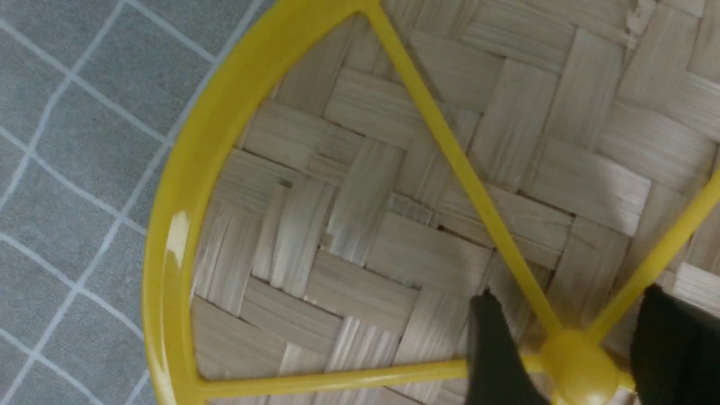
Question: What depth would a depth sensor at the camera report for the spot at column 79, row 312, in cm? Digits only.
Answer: 23.8

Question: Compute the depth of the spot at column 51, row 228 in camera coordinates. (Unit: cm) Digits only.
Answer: 23.6

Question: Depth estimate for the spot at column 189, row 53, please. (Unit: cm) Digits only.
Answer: 22.4

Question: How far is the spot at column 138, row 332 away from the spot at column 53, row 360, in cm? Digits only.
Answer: 4.5

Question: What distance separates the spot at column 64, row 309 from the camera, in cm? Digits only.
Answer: 23.9

